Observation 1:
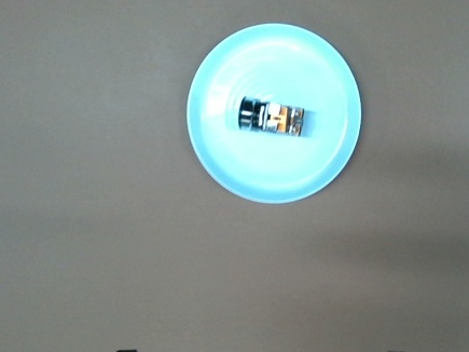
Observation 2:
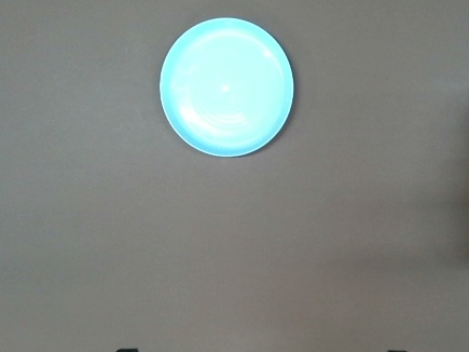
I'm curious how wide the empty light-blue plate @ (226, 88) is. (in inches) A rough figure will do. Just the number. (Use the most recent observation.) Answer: 7
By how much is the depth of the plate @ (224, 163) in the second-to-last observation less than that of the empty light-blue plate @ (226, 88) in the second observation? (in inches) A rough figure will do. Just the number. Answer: 5
